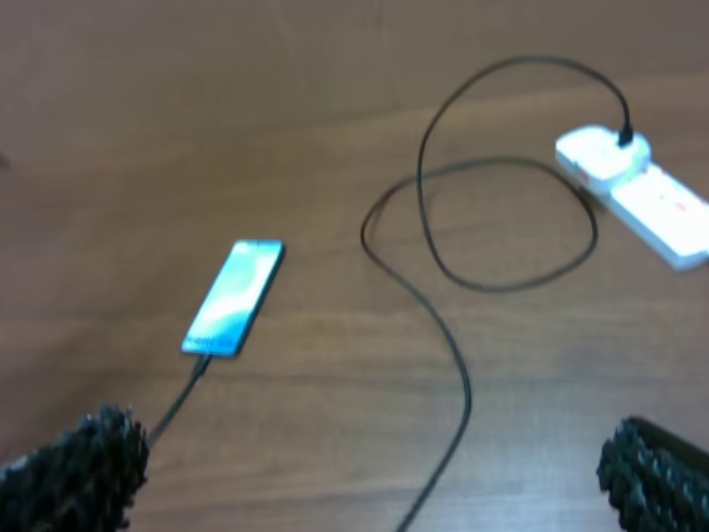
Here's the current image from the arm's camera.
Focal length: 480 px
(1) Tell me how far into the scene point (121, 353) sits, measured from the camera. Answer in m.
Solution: 0.58
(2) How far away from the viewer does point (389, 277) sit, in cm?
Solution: 53
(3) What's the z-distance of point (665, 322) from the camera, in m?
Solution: 0.40
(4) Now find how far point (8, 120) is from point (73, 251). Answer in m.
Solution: 0.38
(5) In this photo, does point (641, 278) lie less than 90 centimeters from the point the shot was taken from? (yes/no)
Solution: yes
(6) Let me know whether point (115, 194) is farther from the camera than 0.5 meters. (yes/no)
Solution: yes
